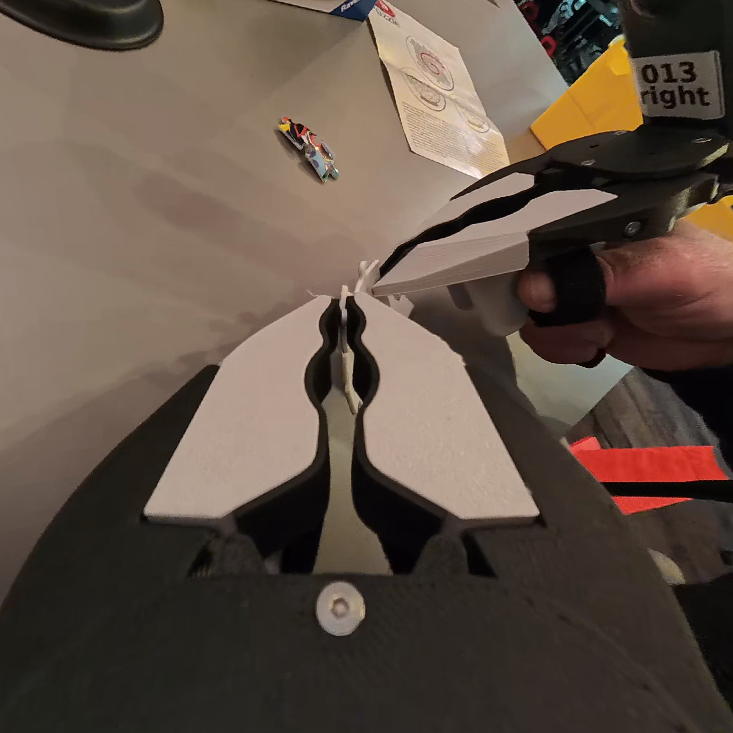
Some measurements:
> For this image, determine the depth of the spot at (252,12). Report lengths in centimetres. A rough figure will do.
The spot at (252,12) sits about 24 centimetres away.
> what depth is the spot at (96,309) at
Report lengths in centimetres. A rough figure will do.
It's about 13 centimetres away.
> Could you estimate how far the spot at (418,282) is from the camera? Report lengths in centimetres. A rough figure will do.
About 17 centimetres.
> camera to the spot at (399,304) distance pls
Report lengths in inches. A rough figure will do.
Estimated at 9 inches.
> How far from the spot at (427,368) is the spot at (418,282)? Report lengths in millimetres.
approx 82 millimetres
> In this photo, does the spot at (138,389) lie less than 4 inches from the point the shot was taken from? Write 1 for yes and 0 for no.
0
